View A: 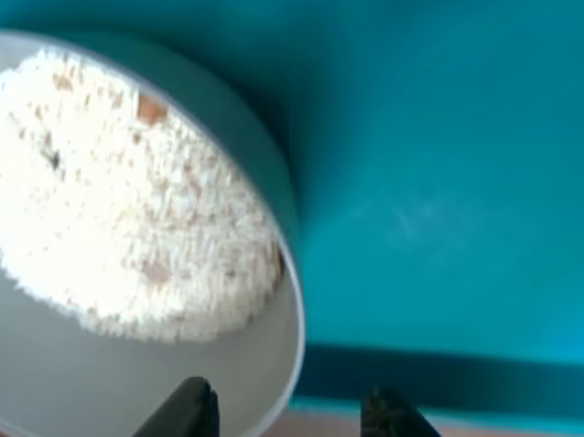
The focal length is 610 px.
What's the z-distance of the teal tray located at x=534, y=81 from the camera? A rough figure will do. Approx. 0.14 m
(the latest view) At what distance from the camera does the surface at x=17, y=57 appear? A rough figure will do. Approx. 0.15 m
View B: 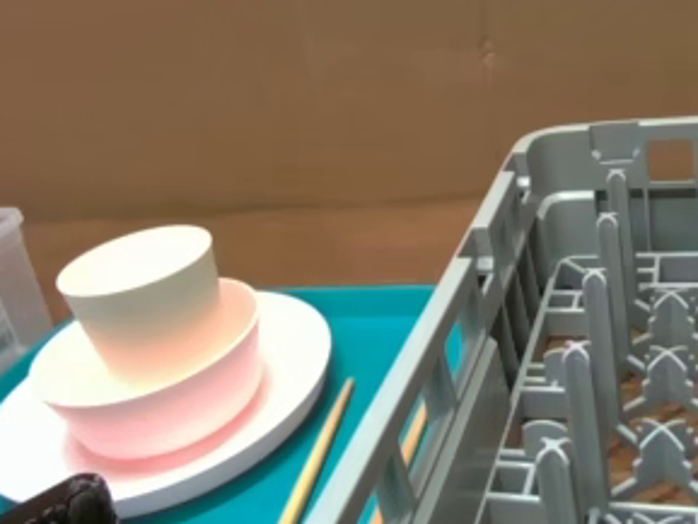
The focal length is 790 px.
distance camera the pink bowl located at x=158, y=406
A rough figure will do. Approx. 0.40 m
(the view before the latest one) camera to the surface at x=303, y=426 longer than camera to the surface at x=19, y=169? Yep
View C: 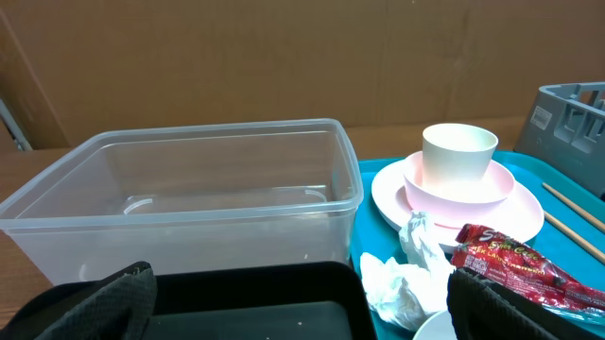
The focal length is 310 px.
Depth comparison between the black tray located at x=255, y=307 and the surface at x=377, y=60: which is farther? The surface at x=377, y=60
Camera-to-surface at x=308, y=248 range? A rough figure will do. Approx. 0.27 m
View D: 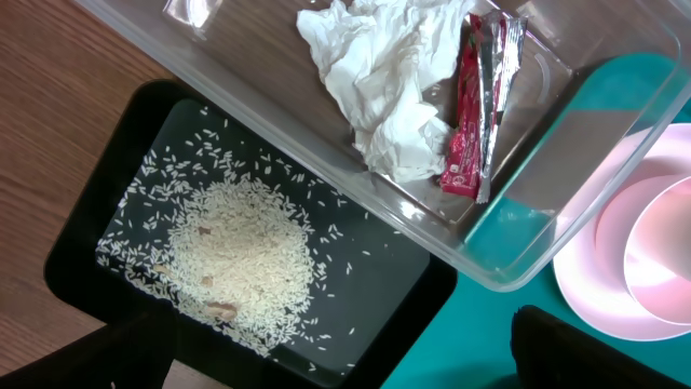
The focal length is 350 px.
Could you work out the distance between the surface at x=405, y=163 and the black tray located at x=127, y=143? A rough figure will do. Approx. 0.21 m
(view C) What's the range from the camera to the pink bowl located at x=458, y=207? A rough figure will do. Approx. 0.31 m
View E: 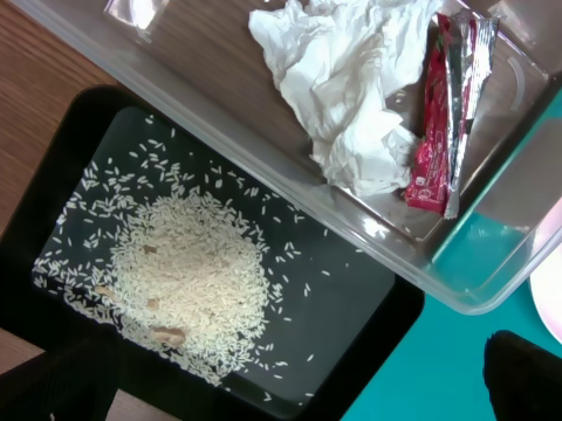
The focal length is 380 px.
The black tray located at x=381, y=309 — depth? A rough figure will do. Approx. 0.30 m
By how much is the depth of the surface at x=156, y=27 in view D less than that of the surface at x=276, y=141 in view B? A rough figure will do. 0.46 m
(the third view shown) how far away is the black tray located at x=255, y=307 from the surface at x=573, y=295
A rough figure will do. Approx. 0.26 m
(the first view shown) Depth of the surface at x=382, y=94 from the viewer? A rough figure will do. Approx. 0.15 m
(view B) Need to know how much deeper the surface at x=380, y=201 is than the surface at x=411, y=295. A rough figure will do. Approx. 0.18 m
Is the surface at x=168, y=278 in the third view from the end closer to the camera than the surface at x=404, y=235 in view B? Yep
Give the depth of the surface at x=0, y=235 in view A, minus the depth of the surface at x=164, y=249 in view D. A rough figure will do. -0.11 m
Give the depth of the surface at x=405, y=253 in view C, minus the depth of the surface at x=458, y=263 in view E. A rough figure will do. 0.06 m
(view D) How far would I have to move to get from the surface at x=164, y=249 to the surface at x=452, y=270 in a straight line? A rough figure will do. Approx. 0.24 m
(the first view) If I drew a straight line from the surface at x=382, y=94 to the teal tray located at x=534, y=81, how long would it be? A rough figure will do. Approx. 0.04 m
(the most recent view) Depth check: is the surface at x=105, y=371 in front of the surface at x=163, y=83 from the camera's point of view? Yep
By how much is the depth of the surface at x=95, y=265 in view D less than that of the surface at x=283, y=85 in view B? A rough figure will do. 0.37 m
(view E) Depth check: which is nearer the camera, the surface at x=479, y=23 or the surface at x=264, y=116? The surface at x=479, y=23
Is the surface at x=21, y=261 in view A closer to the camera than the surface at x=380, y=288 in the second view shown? Yep
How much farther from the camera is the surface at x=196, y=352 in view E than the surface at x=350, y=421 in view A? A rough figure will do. 0.10 m
